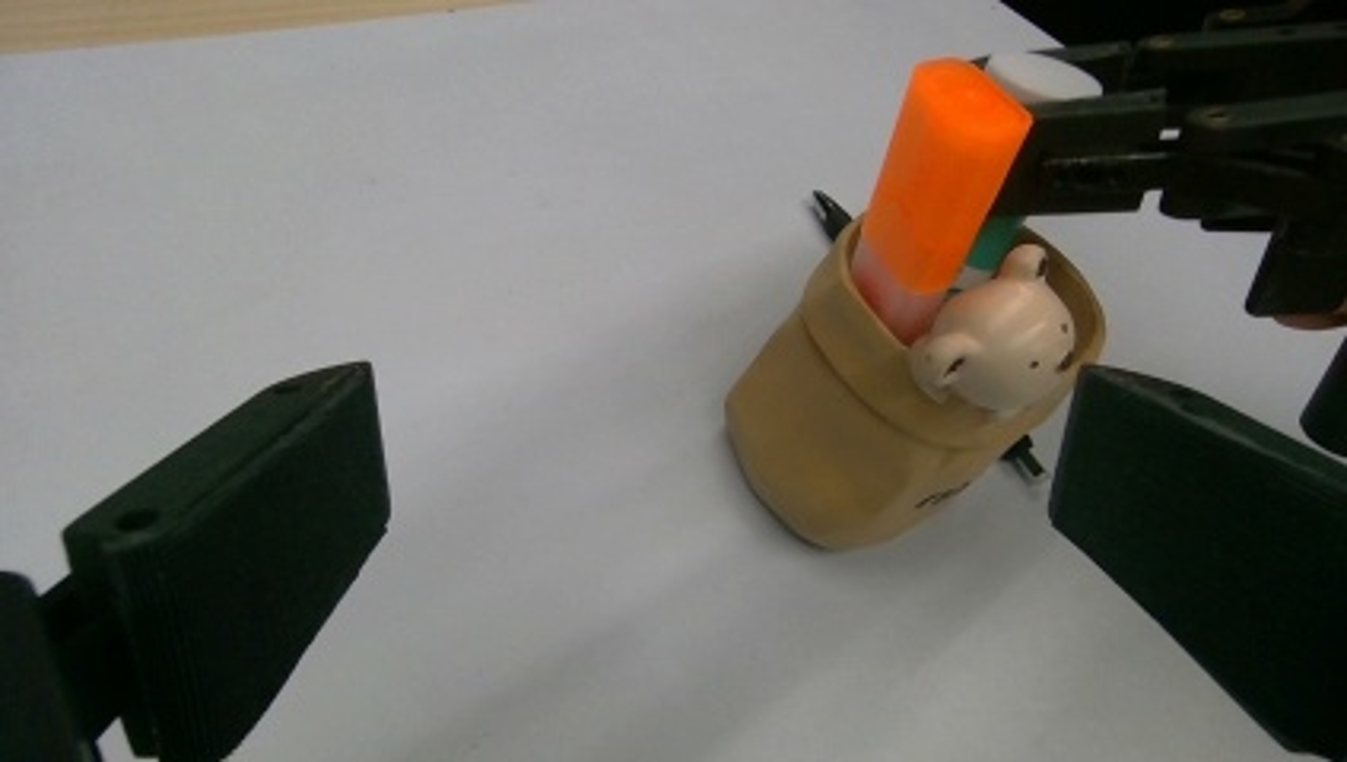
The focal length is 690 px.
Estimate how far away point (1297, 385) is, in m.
0.308
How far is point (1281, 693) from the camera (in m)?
0.064
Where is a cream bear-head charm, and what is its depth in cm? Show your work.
Pixel: (992, 357)
Edge pixels: (934, 399), (1058, 300)
Size in pixels = sqrt((1058 - 934)^2 + (399 - 300)^2) = 159 px
Actual size: about 3.1 cm
Depth = focal length * actual size / size in pixels = 690 * 3.1 / 159 = 13.5 cm
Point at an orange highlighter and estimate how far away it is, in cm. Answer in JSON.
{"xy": [961, 131], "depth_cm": 11.9}
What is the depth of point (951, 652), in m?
0.198
